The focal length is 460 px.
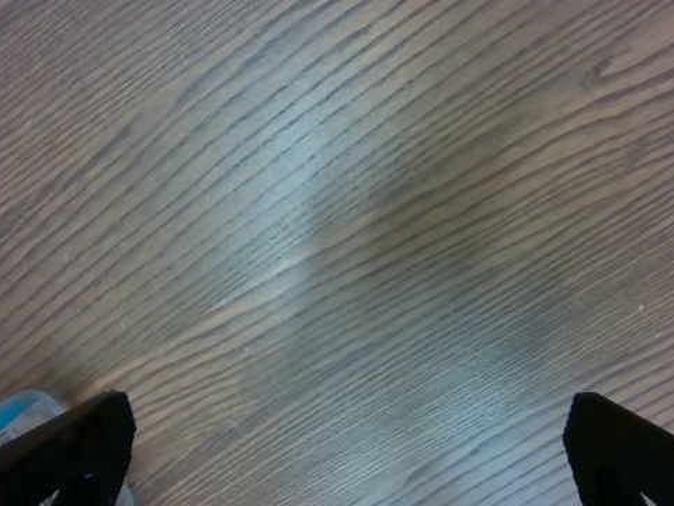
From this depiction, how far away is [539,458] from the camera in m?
0.297

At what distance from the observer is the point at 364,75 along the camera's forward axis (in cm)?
25.6

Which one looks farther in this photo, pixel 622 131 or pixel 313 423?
pixel 313 423

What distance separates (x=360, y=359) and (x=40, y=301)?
0.684 ft

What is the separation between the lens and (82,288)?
0.289 meters

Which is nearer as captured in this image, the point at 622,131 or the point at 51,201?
the point at 622,131

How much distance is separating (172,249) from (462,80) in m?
0.198

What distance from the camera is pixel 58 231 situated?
283 millimetres

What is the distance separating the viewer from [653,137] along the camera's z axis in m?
0.255

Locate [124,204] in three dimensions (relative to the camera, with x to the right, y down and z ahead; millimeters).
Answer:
(-129, -29, 277)

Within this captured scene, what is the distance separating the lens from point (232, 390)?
0.978ft

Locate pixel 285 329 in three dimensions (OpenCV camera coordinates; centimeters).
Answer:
(-3.2, 4.8, 28.8)

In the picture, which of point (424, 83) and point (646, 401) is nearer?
point (424, 83)

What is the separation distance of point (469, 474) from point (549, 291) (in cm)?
13.3

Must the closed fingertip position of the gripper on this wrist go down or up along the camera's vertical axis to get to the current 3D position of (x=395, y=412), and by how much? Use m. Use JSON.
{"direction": "down", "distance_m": 0.069}

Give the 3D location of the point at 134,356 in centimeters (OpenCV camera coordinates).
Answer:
(-13.2, 6.7, 29.7)

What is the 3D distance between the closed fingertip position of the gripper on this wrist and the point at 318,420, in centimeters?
21.8

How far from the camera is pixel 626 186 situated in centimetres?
26.1

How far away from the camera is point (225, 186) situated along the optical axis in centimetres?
27.2

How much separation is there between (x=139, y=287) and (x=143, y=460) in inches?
4.84

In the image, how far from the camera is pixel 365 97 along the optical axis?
0.847ft

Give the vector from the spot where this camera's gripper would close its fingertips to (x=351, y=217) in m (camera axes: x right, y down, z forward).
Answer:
(0.008, -0.056, 0.177)

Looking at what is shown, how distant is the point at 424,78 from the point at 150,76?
157 mm

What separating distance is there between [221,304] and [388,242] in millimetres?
111

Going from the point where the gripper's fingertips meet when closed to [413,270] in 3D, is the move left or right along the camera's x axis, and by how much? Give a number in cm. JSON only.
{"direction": "right", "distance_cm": 4.5}
